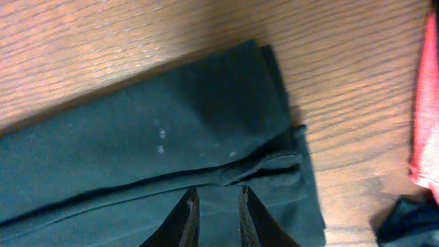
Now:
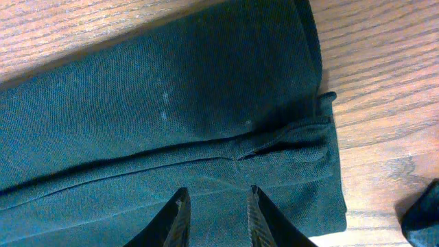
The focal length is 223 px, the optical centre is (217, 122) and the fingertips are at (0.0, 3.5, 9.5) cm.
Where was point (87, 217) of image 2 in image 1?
[90, 242]
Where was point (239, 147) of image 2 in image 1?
[225, 174]
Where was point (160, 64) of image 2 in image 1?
[157, 106]
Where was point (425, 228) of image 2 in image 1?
[395, 240]
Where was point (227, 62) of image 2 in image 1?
[213, 105]
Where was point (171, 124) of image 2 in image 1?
[167, 156]
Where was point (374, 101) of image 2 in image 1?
[342, 130]
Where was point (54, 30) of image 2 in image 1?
[67, 77]
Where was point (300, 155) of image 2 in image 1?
[277, 180]
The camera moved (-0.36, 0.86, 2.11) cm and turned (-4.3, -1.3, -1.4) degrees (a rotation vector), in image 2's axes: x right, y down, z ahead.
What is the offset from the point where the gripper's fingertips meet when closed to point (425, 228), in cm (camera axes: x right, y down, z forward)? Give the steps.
In image 1: (395, 240)
Lens distortion: small
With the camera's turn undone = (395, 240) rotated by (4.3, 1.3, 1.4) degrees = (394, 225)
Shift in x = 394 − 425 = -31 px
Pixels from centre = 394 − 217 = 177 px
Depth = (focal length × move right − pixels from centre × move ahead) / shift = (223 × (-0.36) − 177 × 2.11) / (-31) = (-80.28 − 373.47) / (-31) = -453.75 / (-31) = 14.6 cm
Right of the camera = (x − centre x) × depth / focal length = (425 − 217) × 14.6 / 223 = 13.6 cm
Down from the camera = (y − centre y) × depth / focal length = (228 − 122) × 14.6 / 223 = 6.9 cm
Offset = (right, down, depth) − fingertips = (13.6, 6.9, 14.6) − (0.0, 3.5, 9.5) = (13.6, 3.4, 5.1) cm
Between the fingers? no
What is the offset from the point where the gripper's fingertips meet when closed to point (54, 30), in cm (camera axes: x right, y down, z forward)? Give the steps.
In image 1: (67, 77)
Lens distortion: small
With the camera's turn undone = (67, 77) rotated by (4.3, 1.3, 1.4) degrees = (73, 56)
Shift in y = 56 − 30 = 26 px
Pixels from centre = 56 − 122 = -66 px
Depth = (focal length × move down − pixels from centre × move ahead) / shift = (223 × 0.86 − (-66) × 2.11) / 26 = (191.78 − (-139.26)) / 26 = 331.04 / 26 = 12.7 cm
Right of the camera = (x − centre x) × depth / focal length = (54 − 217) × 12.7 / 223 = -9.3 cm
Down from the camera = (y − centre y) × depth / focal length = (30 − 122) × 12.7 / 223 = -5.2 cm
Offset = (right, down, depth) − fingertips = (-9.3, -5.2, 12.7) − (0.0, 3.5, 9.5) = (-9.3, -8.7, 3.2) cm
Between the fingers? no
